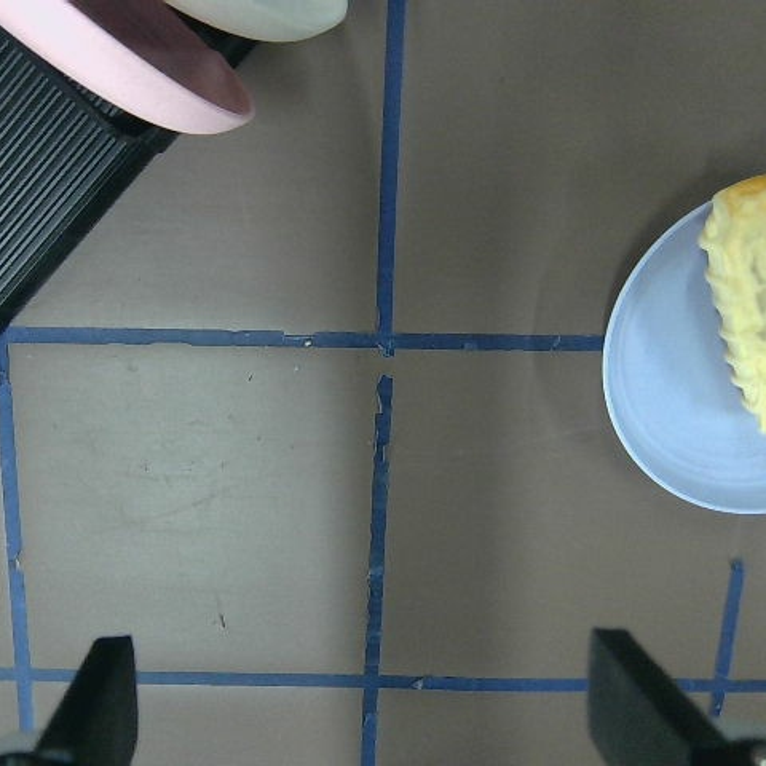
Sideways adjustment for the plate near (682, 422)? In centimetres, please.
Right: 22.5 cm.
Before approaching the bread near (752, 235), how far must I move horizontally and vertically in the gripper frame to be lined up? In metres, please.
Right: 0.226 m and up: 0.110 m.
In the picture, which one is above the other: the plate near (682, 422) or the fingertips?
The plate near (682, 422).
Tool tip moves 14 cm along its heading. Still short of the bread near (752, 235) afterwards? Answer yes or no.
Yes.
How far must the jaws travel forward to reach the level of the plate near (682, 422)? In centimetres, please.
30.5 cm.
